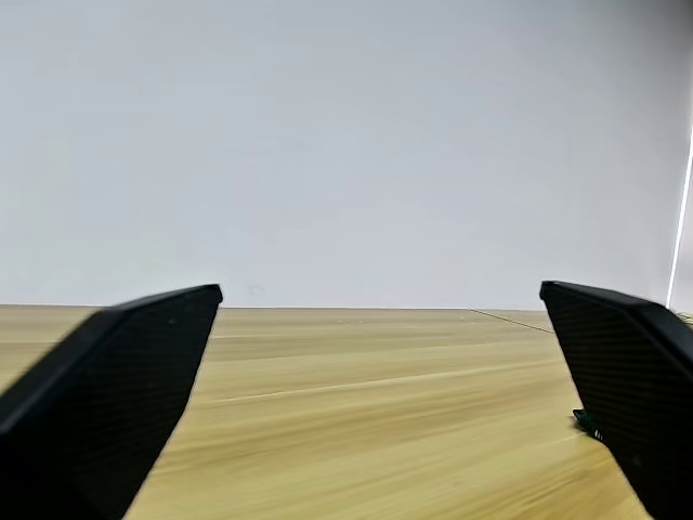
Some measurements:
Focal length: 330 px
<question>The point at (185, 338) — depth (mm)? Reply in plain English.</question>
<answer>Roughly 77 mm from the viewpoint.</answer>
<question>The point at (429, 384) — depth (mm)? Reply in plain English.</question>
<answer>Roughly 402 mm from the viewpoint.</answer>
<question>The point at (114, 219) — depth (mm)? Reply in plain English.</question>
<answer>Roughly 534 mm from the viewpoint.</answer>
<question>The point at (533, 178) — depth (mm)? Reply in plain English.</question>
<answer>Roughly 886 mm from the viewpoint.</answer>
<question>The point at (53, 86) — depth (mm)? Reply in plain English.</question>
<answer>Roughly 480 mm from the viewpoint.</answer>
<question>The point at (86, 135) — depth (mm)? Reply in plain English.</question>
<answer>Roughly 504 mm from the viewpoint.</answer>
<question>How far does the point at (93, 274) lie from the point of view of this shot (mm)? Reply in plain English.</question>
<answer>Depth: 537 mm.</answer>
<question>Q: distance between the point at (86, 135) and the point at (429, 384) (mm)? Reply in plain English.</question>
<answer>The distance is about 623 mm.</answer>
